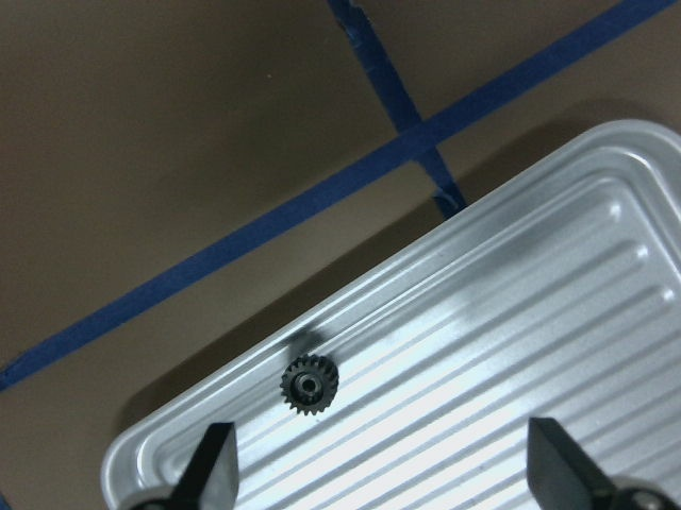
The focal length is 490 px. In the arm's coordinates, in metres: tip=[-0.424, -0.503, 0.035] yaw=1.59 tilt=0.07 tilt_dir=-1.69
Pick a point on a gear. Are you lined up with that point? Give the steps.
Gear: at (309, 385)
Spot straight below the gripper: (378, 388)
Offset right in the picture ~ -0.027 m
Offset up in the picture ~ 0.005 m
Picture right, in the arm's axes = (cos(yaw), sin(yaw)) = (cos(1.59), sin(1.59)) = (-0.019, 1.000)
Picture up, in the arm's axes = (-sin(yaw), cos(yaw)) = (-1.000, -0.019)
Move = offset right * picture right + offset up * picture up = -0.027 * (-0.019, 1.000) + 0.005 * (-1.000, -0.019) = (-0.004, -0.027) m
Target = tip + move = (-0.424, -0.503) + (-0.004, -0.027) = (-0.428, -0.530) m
Length of the move = sqrt((-0.004)**2 + (-0.027)**2) = 0.027 m
Lined up (within 0.02 m)? 0.027 >= 0.02, so no
